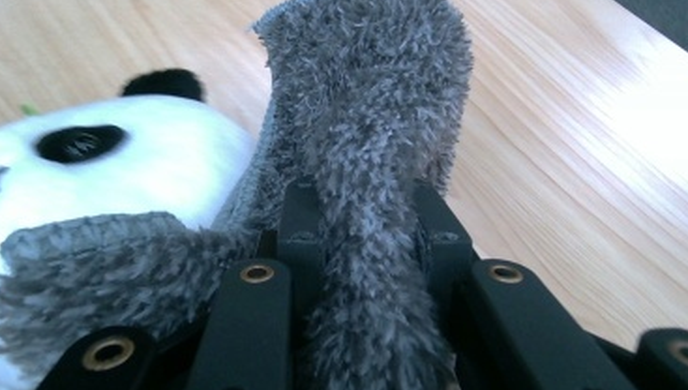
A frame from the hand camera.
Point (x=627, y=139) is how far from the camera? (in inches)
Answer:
approximately 9.8in
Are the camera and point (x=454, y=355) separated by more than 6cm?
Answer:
yes
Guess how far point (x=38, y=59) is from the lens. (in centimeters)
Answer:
approximately 24.7cm
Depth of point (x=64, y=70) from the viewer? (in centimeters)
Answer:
approximately 24.5cm
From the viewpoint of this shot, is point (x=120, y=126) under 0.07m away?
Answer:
no
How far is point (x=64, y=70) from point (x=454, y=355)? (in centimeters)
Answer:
approximately 28.0cm
